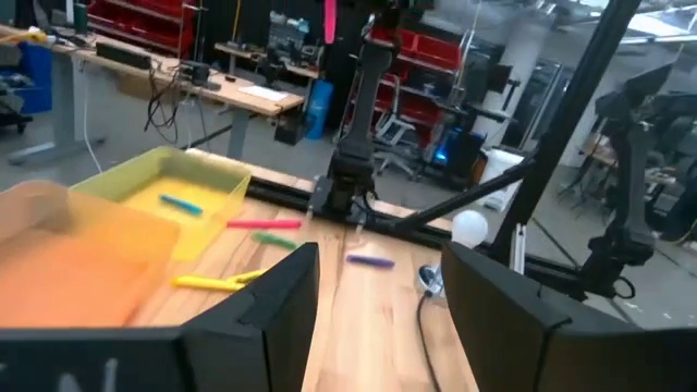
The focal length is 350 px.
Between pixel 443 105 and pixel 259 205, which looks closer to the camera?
pixel 259 205

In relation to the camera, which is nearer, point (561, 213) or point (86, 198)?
point (86, 198)

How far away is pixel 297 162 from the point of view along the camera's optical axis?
3569mm

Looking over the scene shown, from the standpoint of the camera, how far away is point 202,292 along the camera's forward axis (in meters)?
0.459

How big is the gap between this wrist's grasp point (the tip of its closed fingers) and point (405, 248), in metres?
0.630

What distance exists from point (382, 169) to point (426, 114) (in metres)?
0.880

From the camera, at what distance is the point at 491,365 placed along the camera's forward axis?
0.253 ft

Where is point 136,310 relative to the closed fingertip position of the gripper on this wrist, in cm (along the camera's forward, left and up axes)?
(29.2, 25.7, -10.9)

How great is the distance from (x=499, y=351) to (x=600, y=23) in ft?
2.353

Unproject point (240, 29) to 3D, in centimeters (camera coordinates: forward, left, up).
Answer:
(452.2, 143.6, 218.4)

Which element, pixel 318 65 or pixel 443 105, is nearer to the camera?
pixel 443 105

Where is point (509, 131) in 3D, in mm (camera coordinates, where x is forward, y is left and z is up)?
(4567, -2050, 884)

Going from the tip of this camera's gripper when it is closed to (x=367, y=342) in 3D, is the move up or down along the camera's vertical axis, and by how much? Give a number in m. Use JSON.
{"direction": "down", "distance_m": 0.168}

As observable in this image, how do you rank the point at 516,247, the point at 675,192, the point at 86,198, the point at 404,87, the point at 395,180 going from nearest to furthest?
the point at 86,198
the point at 516,247
the point at 395,180
the point at 404,87
the point at 675,192

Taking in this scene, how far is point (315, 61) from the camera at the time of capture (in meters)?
4.462

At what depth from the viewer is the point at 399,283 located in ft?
1.988

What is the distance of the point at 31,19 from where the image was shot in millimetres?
1988

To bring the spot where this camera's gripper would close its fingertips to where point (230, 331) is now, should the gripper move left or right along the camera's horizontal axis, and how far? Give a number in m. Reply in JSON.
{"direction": "left", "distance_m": 0.029}

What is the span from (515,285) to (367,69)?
72.9cm

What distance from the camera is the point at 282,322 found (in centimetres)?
6.6

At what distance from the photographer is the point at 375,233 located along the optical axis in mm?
749

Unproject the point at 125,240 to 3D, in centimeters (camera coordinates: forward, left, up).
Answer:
(47.1, 30.4, -5.5)

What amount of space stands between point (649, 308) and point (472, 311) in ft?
12.364

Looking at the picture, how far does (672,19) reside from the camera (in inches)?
149.57

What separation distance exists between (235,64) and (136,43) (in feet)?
4.442

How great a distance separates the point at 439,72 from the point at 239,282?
4275 mm

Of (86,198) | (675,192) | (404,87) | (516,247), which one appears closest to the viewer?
(86,198)
